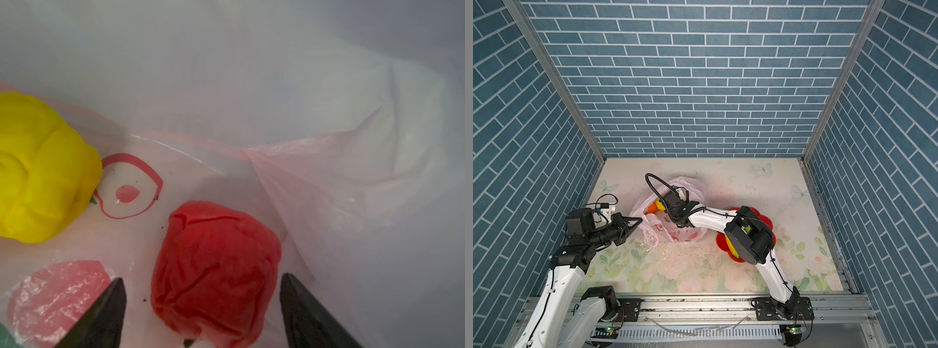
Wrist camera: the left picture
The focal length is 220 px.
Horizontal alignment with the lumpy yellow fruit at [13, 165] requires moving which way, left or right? left
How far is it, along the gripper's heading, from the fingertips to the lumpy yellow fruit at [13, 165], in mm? 31
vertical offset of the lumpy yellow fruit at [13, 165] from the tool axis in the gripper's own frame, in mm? up by 39
